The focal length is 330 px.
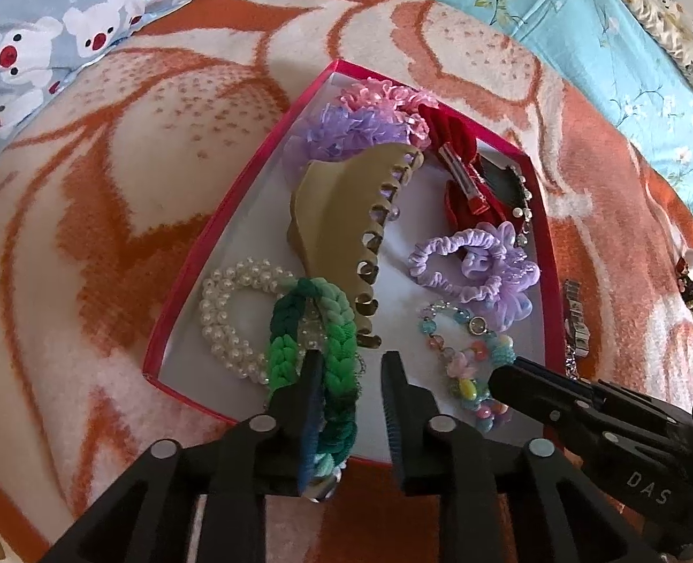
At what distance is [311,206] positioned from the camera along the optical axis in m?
0.15

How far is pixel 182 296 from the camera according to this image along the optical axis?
0.416 feet

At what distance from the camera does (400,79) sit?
1.022 ft

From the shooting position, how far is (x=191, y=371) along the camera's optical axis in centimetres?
12.1

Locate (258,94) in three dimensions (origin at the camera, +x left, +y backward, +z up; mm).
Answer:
(73, -235, 153)

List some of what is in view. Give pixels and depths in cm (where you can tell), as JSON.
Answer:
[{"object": "green braided bracelet", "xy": [314, 348]}, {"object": "colourful beaded bracelet", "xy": [466, 370]}, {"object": "shallow red box", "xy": [239, 204], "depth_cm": 16.1}, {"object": "pearl bracelet", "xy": [223, 311]}]

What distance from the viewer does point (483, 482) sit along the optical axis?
0.06m

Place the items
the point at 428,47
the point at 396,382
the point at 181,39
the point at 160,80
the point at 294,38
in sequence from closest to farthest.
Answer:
the point at 396,382 → the point at 160,80 → the point at 181,39 → the point at 294,38 → the point at 428,47

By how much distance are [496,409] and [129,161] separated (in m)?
0.26

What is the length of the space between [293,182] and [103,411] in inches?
6.01

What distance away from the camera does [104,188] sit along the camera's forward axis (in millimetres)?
153

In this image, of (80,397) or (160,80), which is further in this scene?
(160,80)

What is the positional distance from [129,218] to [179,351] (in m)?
0.08

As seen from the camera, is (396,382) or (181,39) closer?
(396,382)

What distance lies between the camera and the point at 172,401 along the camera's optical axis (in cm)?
11.7

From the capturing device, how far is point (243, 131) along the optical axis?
0.21 m

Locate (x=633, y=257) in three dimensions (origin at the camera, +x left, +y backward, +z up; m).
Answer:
(-0.382, -0.315, 0.030)

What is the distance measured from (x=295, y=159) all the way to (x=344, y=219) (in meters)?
0.06
